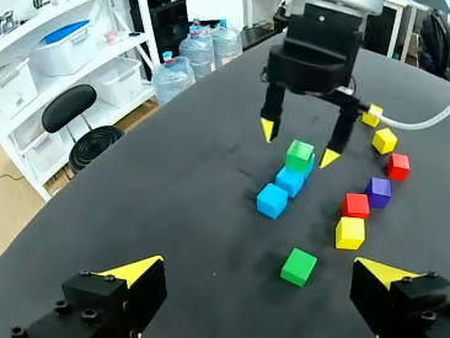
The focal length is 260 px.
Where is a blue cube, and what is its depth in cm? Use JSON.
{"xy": [272, 200], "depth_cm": 32.8}
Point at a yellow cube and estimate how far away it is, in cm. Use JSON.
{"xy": [351, 229], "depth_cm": 29.7}
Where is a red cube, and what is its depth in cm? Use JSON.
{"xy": [357, 203], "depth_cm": 32.2}
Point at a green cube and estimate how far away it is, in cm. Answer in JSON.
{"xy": [299, 266], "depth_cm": 26.9}
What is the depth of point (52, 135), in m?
1.138
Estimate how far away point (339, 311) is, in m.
0.255
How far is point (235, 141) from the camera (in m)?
0.447
